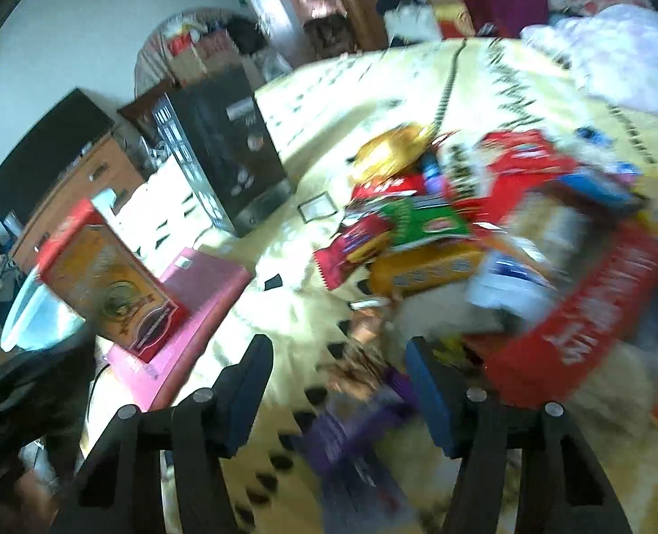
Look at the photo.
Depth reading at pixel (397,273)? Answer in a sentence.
Pixel (397,273) has a depth from the camera of 185 mm.

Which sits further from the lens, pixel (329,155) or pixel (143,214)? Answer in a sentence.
In this photo, of pixel (143,214) and pixel (329,155), the more distant one is pixel (143,214).

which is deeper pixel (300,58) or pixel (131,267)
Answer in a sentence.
Looking at pixel (300,58) and pixel (131,267), the one further back is pixel (300,58).

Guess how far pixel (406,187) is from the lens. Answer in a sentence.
The depth of pixel (406,187) is 260 mm.

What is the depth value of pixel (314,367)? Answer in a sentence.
The image puts pixel (314,367) at a depth of 188 mm.

